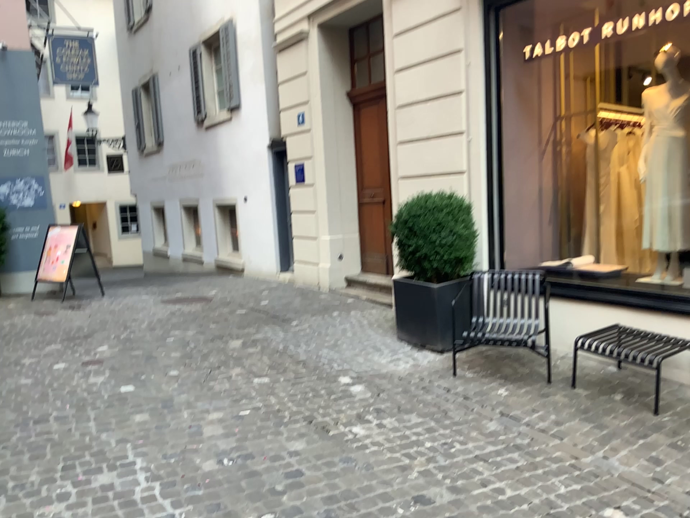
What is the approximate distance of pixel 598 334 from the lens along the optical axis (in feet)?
14.7

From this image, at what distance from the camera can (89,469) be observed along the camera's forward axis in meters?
3.05

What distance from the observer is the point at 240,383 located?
15.1 feet

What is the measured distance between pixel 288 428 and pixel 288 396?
24.8 inches

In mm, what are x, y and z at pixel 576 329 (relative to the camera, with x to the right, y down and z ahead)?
(2056, 604, 4949)

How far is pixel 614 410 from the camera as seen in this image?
3949 mm

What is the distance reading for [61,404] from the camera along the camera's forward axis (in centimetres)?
405

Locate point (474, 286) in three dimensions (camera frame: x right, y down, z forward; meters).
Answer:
(1.16, 0.23, 4.91)

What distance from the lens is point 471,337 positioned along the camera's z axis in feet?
16.2

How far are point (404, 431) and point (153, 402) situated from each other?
1815 millimetres

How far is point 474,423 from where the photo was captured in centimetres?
382

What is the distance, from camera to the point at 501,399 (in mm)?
4246

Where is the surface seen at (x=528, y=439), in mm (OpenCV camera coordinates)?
(1178, 1123, 3562)

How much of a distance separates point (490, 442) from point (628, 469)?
757 millimetres

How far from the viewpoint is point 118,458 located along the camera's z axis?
10.4 ft
